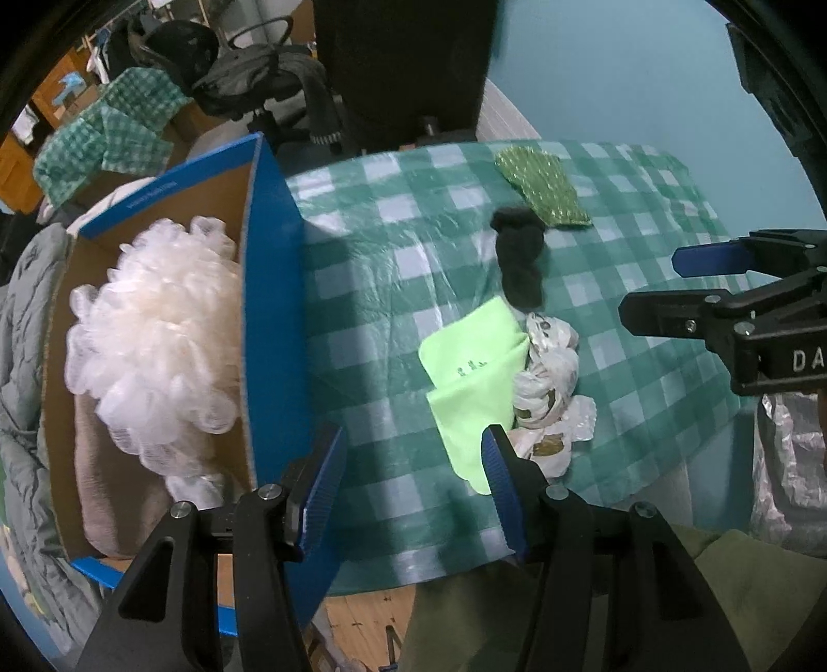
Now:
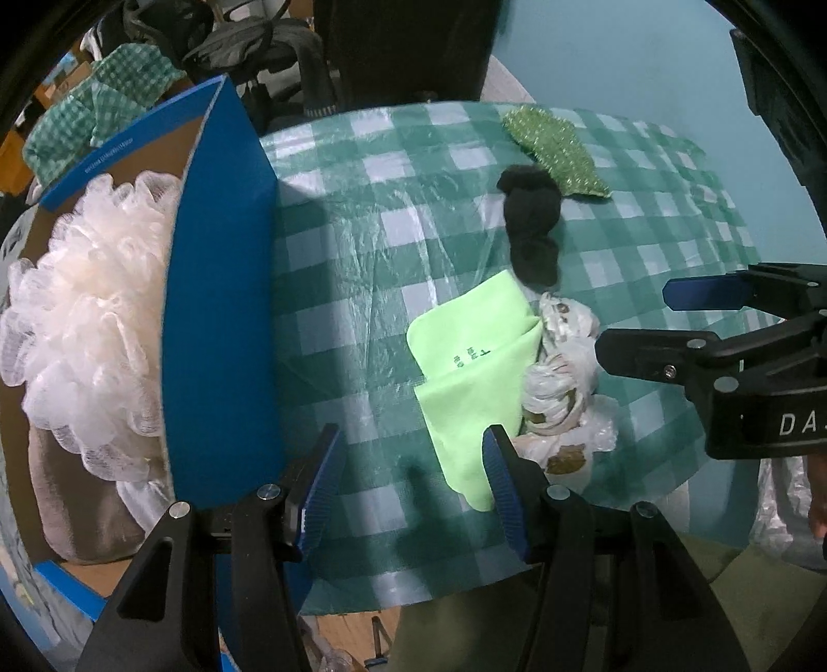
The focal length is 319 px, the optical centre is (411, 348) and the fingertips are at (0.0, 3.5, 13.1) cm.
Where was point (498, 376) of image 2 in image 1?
[494, 382]
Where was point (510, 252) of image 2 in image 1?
[502, 279]
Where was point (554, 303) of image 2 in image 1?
[538, 322]
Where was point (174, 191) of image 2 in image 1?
[222, 233]
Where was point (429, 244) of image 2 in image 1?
[434, 276]
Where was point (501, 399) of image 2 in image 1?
[497, 401]
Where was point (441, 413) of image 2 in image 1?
[448, 413]
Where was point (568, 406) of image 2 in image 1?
[549, 403]
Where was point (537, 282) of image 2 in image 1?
[524, 304]
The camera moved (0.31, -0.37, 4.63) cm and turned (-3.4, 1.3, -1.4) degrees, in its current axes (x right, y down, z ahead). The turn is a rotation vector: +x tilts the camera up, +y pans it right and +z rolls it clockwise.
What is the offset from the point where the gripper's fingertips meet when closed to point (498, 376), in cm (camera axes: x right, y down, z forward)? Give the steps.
In image 1: (494, 382)
Lens distortion: small
Without the rotation = (494, 382) rotated by (3.4, -1.3, 1.4) degrees = (485, 365)
Disparity in x = 485 - 498 = -13 px
Pixels from centre = 485 - 411 = 74 px
Depth = (focal length * move right - pixels from centre * move ahead) / disparity = (319 * 0.31 - 74 * 4.63) / (-13) = (98.89 - 342.62) / (-13) = -243.73 / (-13) = 18.7 cm
Right of the camera ~ 5.3 cm
Down from the camera ~ 1.7 cm
Offset = (right, down, depth) - fingertips = (5.3, 1.7, 18.7) - (0.0, 3.5, 13.1) = (5.3, -1.8, 5.6) cm
If I closed now, would that point be between the fingertips? no
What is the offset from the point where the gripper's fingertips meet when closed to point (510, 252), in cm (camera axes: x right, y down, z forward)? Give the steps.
In image 1: (502, 279)
Lens distortion: too large to triangulate
Estimated depth ~ 20.1 cm
Right of the camera ~ 6.7 cm
Down from the camera ~ -6.5 cm
Offset = (right, down, depth) - fingertips = (6.7, -6.5, 20.1) - (0.0, 3.5, 13.1) = (6.7, -10.0, 7.0) cm
If I closed now, would that point be between the fingertips? no
